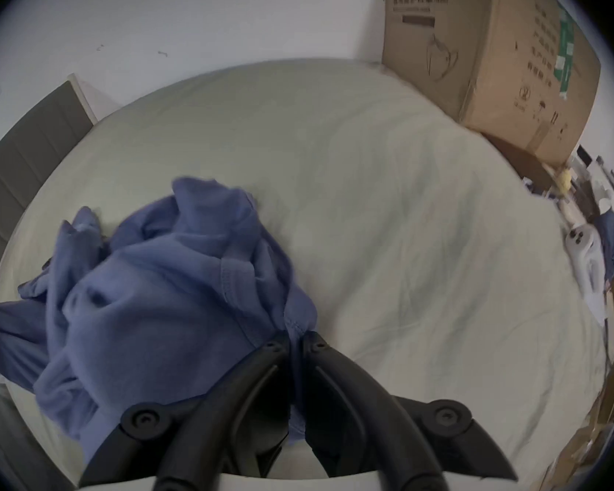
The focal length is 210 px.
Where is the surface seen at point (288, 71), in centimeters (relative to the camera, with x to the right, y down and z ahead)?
(-4.6, -50.4, 46.7)

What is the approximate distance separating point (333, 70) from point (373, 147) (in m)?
0.455

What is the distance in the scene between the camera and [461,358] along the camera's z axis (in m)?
0.113

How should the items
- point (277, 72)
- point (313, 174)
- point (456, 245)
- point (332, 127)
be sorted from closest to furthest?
1. point (456, 245)
2. point (313, 174)
3. point (332, 127)
4. point (277, 72)

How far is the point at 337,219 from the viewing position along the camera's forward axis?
17.4 cm

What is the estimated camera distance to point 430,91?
37.7cm

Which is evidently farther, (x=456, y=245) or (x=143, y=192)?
(x=143, y=192)

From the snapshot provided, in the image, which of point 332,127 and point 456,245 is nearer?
point 456,245

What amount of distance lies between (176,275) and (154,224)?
2.39 inches

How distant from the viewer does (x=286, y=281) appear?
13.4 cm

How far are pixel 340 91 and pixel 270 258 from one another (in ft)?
1.284

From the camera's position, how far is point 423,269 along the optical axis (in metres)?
0.150

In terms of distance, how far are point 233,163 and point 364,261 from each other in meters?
0.178

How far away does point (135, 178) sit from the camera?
222 mm

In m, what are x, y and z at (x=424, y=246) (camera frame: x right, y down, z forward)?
(0.100, 0.001, 0.160)

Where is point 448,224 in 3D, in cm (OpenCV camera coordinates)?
(13.7, -2.1, 17.3)

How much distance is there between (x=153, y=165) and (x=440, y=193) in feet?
1.219

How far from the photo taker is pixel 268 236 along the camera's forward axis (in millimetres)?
156

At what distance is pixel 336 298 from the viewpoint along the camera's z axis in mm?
141

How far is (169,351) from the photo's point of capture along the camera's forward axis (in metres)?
0.109

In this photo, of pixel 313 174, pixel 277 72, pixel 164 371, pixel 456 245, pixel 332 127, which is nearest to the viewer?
pixel 164 371

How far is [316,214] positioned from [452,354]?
6.21 inches

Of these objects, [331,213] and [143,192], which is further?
[143,192]
